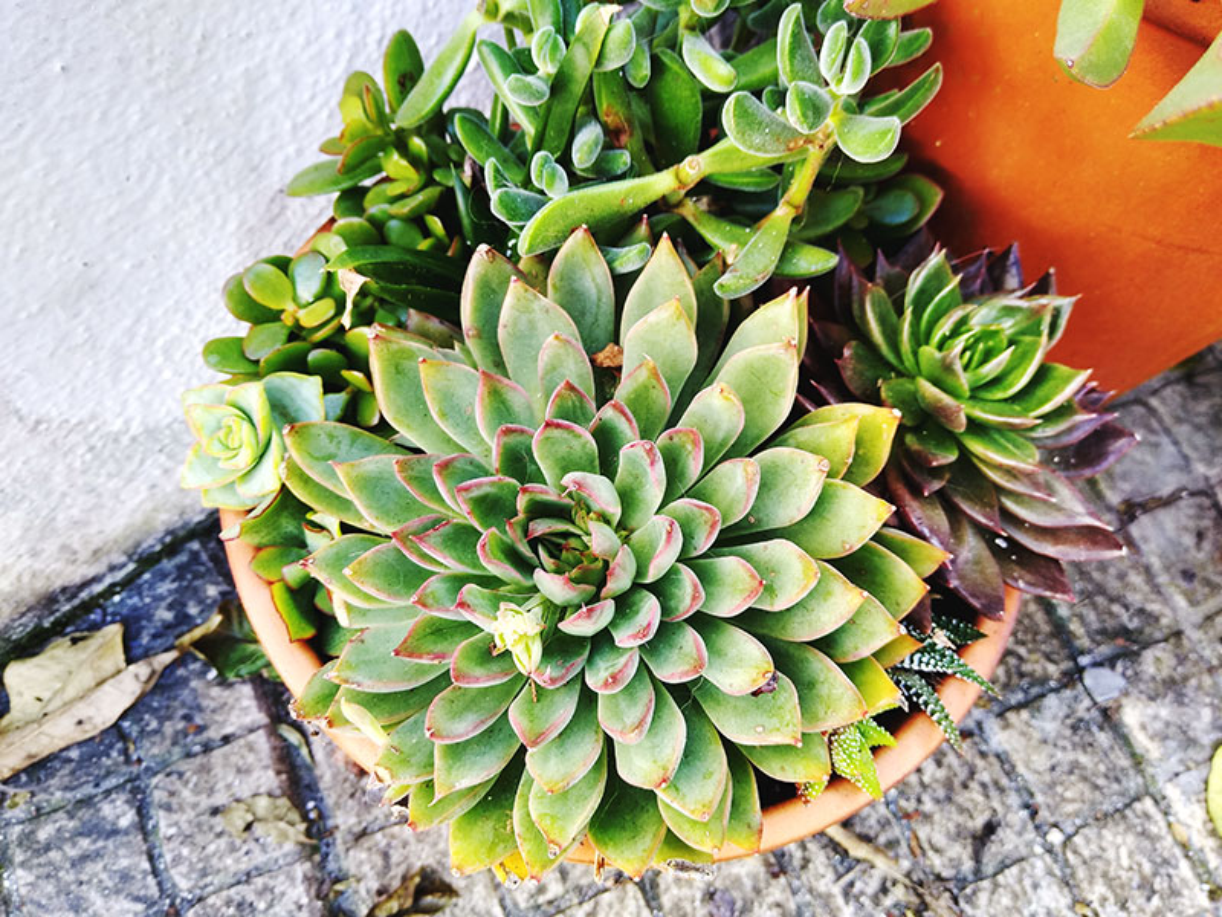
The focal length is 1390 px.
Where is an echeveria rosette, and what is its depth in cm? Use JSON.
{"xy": [607, 566], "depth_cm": 43.4}
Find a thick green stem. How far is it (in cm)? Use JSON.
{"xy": [656, 190], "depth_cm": 47.4}
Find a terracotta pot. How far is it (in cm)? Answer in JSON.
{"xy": [776, 816], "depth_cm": 48.4}
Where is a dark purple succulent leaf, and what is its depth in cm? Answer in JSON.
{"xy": [1065, 540], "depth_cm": 48.7}
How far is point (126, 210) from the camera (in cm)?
53.5
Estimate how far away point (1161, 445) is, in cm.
70.6
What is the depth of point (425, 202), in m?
0.509
